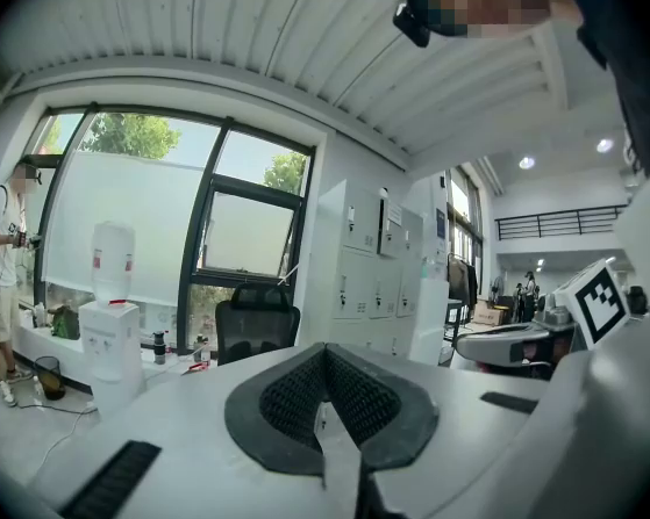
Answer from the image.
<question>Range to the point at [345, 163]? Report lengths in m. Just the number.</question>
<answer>1.607</answer>
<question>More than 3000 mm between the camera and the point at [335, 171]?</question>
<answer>No.</answer>
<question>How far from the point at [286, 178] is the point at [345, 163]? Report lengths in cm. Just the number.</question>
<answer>61.3</answer>
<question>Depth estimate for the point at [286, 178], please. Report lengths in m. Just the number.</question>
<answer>1.669</answer>
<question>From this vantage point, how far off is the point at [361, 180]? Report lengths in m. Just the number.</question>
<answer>1.688</answer>
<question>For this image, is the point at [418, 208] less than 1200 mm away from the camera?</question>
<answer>No.</answer>
